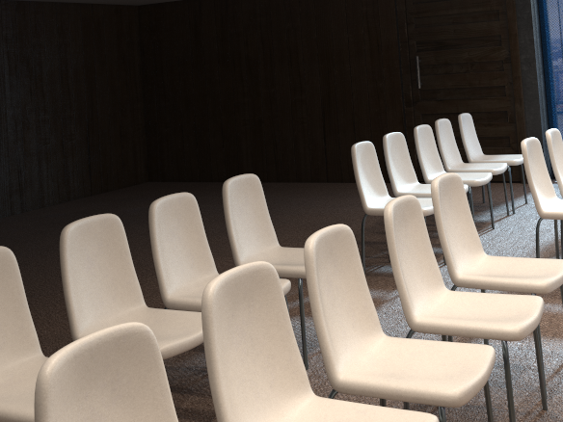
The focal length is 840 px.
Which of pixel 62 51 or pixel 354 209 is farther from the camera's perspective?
pixel 62 51

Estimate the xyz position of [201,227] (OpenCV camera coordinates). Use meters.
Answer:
(-0.40, 0.08, 4.30)

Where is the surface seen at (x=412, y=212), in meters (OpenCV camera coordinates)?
(0.55, 0.00, 3.65)

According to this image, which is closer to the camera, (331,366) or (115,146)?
(331,366)

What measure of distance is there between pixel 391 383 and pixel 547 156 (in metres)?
7.11

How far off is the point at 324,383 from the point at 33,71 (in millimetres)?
7063

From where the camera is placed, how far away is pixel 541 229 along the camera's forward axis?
7.02 meters

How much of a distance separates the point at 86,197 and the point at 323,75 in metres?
3.34

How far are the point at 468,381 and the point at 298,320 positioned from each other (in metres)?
2.44

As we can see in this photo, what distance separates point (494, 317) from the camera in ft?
11.2

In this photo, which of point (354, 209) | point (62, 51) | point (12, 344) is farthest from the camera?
point (62, 51)

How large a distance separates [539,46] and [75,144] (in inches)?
226

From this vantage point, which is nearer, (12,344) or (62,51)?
(12,344)

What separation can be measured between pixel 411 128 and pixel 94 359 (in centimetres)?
818

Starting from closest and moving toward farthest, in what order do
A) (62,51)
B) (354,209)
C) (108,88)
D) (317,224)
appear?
(317,224), (354,209), (62,51), (108,88)

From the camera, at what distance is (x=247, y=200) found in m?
4.75

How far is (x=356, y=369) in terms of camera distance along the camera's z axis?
296 centimetres

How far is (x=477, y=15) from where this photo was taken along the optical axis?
929 cm

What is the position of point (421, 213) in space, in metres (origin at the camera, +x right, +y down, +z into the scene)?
(0.60, 0.01, 3.70)

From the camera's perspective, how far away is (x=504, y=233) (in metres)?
6.99

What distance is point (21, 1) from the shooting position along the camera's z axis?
977 cm

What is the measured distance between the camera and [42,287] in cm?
644

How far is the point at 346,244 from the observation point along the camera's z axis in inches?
124
